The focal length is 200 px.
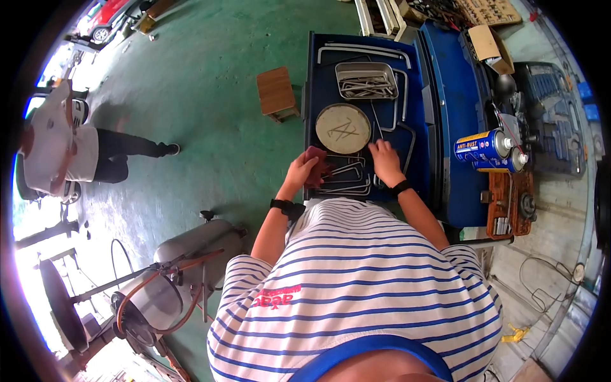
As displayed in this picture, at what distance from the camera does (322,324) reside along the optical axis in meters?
0.16

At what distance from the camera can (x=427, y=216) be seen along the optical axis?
39.2 centimetres

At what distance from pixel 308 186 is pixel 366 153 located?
224mm

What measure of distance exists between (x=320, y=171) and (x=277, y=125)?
0.94m

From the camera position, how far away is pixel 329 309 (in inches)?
6.69

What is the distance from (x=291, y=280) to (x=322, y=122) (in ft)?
1.69

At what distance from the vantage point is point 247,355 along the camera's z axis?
0.475 ft

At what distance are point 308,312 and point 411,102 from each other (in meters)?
0.69

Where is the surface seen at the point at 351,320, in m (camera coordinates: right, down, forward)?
(0.037, 0.107, 0.156)

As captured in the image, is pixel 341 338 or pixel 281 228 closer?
pixel 341 338

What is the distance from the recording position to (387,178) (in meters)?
0.48

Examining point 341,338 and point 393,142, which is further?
point 393,142

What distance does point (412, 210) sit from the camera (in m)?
0.41

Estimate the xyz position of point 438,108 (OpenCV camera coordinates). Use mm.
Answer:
(362, -275, 424)

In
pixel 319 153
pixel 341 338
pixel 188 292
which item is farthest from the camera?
pixel 188 292

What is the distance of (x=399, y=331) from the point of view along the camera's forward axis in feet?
0.45

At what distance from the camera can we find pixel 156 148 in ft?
4.25

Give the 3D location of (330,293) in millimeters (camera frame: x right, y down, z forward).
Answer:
(19, 90, 185)

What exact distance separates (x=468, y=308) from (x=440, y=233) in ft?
0.84

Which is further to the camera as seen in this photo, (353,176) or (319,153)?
(353,176)

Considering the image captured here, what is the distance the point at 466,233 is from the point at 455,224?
588 millimetres

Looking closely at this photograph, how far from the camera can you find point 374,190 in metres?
0.61

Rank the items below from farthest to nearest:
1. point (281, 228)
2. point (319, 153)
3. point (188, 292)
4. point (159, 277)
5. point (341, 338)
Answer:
point (188, 292)
point (159, 277)
point (319, 153)
point (281, 228)
point (341, 338)
